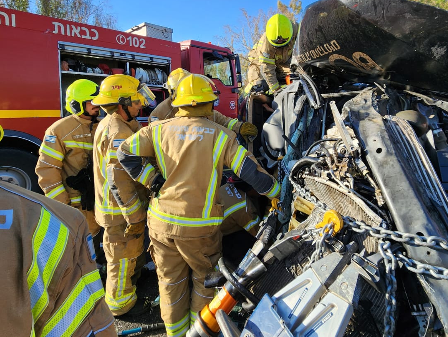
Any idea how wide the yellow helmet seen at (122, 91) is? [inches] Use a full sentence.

For the yellow helmet seen at (122, 91), the width is 8.1 inches.

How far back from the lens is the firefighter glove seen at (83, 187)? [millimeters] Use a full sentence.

In camera coordinates, the firefighter glove seen at (83, 187) has a depth of 2431 millimeters.

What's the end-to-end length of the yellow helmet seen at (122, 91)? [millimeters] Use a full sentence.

The span of the yellow helmet seen at (122, 91) along its longest direction is 357 millimeters.

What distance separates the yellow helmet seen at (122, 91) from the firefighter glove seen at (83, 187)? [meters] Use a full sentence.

The yellow helmet seen at (122, 91) and the firefighter glove seen at (83, 187) sit about 0.739 meters from each other.

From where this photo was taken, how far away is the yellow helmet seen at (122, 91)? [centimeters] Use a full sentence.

In camera coordinates, the yellow helmet seen at (122, 91) has a depth of 232.6 centimeters.

